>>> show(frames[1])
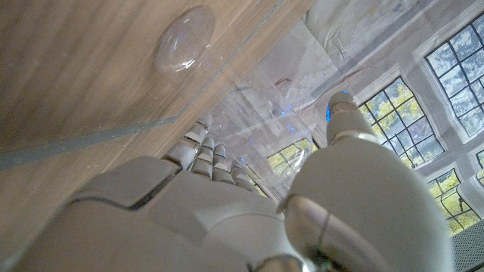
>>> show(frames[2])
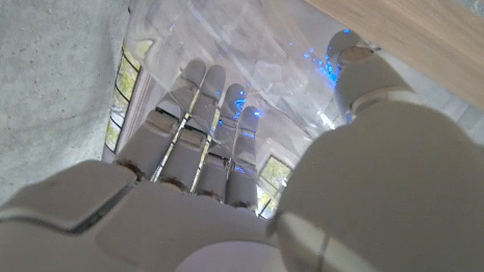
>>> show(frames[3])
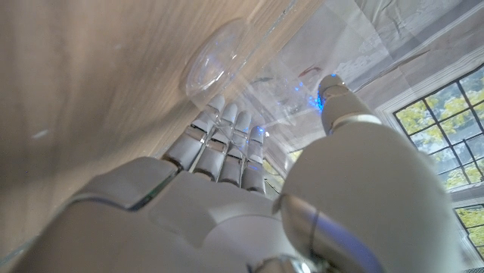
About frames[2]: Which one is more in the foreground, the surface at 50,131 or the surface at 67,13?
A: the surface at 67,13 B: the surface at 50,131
A
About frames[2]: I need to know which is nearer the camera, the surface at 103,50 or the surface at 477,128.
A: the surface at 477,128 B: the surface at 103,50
A
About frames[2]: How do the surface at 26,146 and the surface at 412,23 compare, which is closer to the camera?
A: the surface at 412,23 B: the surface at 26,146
A
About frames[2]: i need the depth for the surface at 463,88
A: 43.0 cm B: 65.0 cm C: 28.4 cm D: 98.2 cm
A
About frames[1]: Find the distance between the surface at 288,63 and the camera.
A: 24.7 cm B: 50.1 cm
B
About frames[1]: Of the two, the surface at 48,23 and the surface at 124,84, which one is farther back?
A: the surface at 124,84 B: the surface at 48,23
A
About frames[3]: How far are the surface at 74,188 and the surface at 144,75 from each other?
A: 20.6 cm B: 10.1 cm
B
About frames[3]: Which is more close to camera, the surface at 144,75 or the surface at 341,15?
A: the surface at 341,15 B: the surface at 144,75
B
